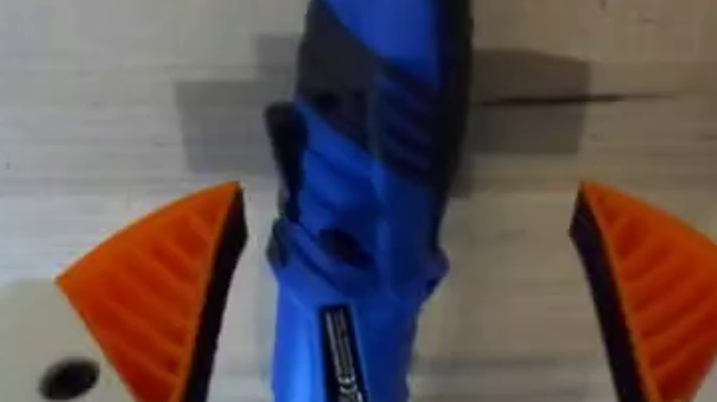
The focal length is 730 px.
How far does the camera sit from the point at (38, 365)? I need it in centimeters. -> 11.9 cm
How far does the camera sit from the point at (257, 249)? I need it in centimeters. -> 25.3 cm
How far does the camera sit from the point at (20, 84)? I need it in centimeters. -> 21.9 cm
